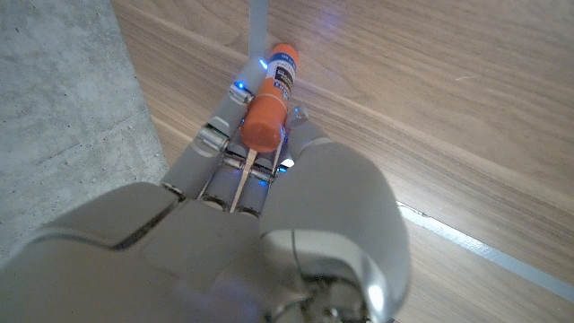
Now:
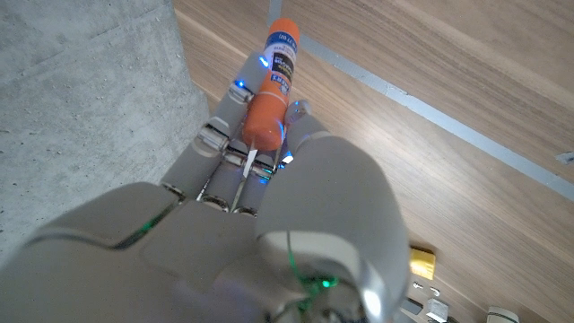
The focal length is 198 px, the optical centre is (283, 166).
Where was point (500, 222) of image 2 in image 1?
out of view
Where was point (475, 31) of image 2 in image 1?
[507, 161]
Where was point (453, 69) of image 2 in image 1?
[482, 196]
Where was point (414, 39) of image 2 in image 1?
[424, 161]
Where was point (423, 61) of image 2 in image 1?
[440, 184]
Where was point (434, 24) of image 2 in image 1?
[448, 149]
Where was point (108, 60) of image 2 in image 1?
[62, 180]
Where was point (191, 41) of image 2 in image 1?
[169, 143]
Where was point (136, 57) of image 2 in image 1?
[102, 168]
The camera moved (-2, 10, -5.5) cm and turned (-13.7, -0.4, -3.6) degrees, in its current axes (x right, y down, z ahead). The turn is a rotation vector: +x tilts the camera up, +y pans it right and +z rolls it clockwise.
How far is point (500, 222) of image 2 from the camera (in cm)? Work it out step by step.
Match in image 1: out of view, so can't triangulate
Depth: about 34.5 cm
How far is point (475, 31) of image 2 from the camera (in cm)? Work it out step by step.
Match in image 1: (507, 161)
Lens distortion: small, but non-square pixels can throw off triangulation
Depth: about 20.8 cm
